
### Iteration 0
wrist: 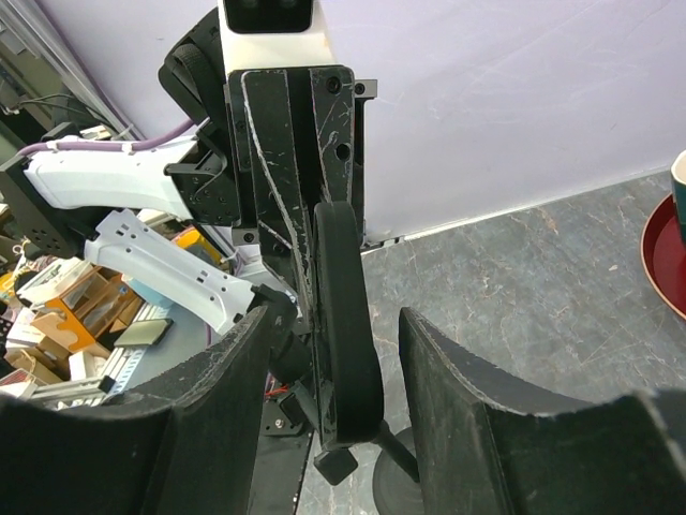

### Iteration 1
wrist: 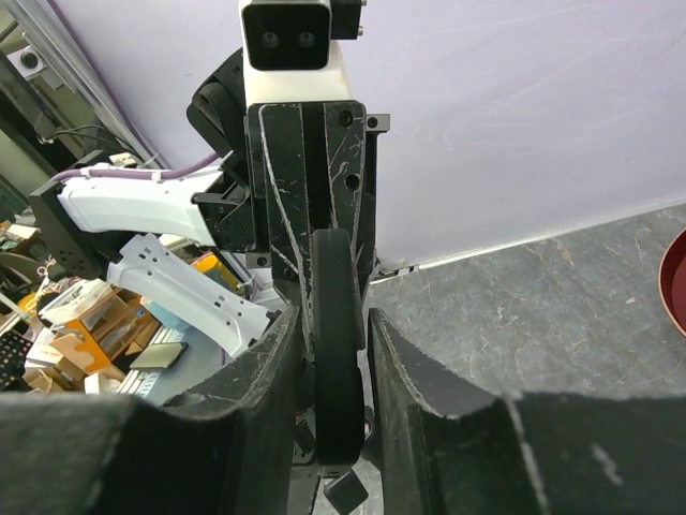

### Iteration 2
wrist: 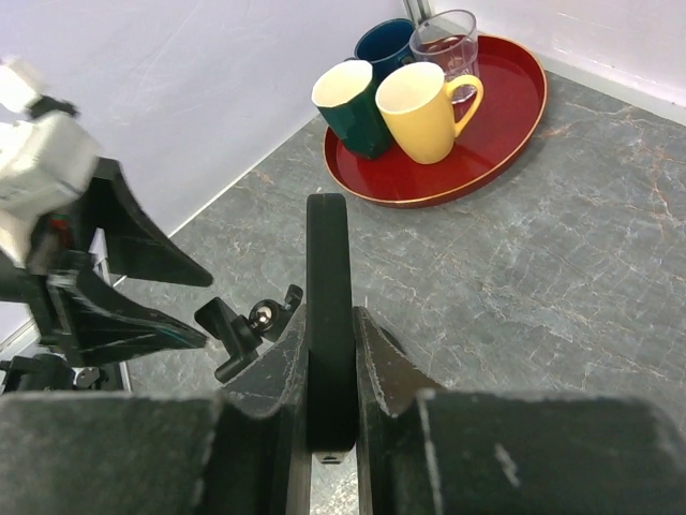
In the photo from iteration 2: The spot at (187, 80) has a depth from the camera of 65 cm.
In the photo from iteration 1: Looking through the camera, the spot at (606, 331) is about 47 cm away.
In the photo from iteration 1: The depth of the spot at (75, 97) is 66 cm.
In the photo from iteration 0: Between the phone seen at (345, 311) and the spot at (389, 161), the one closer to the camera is the phone seen at (345, 311).
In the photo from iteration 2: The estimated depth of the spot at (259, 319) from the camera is 31 cm.
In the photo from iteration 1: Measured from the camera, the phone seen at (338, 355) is 12 cm away.
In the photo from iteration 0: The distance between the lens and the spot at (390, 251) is 72 cm.
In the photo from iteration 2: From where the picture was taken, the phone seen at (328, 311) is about 11 cm away.
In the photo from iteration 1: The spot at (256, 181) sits 23 cm from the camera.
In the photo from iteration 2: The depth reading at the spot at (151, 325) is 27 cm.
